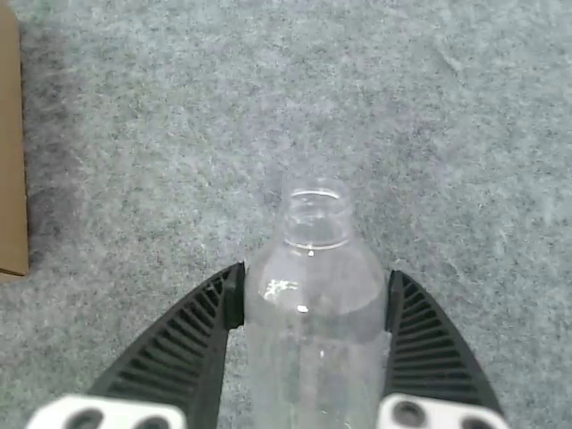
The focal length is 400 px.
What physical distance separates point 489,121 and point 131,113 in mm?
201

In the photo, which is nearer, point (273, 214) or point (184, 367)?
point (184, 367)

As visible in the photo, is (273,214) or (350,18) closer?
(273,214)

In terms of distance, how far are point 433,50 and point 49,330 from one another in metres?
0.257

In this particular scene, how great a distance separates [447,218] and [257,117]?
116 mm

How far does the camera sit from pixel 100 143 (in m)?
0.217

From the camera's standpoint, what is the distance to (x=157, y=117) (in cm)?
22.4

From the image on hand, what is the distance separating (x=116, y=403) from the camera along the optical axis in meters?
0.073

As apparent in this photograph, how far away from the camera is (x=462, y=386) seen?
0.271ft

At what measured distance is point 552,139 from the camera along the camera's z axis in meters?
0.228

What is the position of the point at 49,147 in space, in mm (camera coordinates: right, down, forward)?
(-130, -36, 215)

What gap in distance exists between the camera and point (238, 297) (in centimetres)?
12.3

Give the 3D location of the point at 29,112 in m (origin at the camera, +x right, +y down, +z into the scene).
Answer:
(-0.146, -0.057, 0.221)

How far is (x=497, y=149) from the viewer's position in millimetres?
224

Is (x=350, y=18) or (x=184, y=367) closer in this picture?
(x=184, y=367)

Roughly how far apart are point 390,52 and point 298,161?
9.4 cm

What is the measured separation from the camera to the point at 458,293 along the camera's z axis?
0.640 feet
